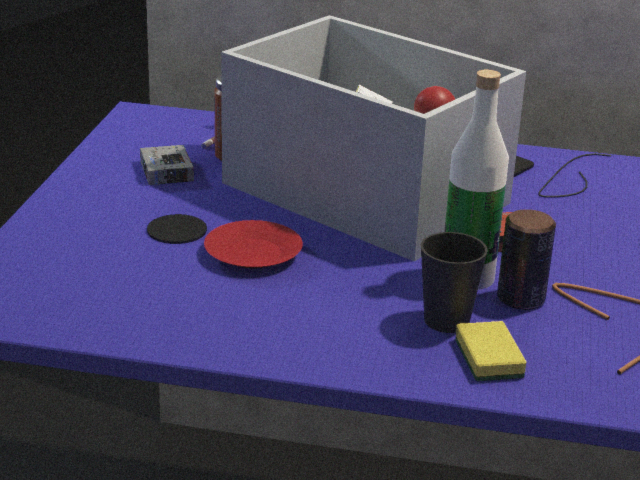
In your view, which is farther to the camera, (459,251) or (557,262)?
(557,262)

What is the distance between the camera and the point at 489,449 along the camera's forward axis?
269.0 centimetres

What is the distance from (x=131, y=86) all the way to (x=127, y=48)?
44.8 cm

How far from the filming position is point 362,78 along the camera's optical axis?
2.015 metres

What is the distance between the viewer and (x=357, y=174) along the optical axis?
1.756 m

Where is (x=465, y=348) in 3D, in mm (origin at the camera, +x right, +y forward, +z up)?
(181, 1515, -135)

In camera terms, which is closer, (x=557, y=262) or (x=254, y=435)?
(x=557, y=262)

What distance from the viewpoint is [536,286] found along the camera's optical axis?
161.5 cm

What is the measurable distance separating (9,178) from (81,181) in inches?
83.68

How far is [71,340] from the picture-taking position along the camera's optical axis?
1.529 metres

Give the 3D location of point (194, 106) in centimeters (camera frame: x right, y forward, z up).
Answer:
(-25.2, 244.7, 26.8)

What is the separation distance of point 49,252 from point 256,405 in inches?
43.93

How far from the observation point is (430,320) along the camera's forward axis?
1.579m

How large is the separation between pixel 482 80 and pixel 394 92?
43.2cm

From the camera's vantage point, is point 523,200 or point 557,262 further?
point 523,200

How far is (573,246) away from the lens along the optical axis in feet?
5.907

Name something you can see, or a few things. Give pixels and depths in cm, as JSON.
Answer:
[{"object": "cup", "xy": [450, 278], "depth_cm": 152.7}, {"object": "plate", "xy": [253, 243], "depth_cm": 176.5}]

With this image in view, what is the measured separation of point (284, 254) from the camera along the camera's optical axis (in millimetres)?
1730
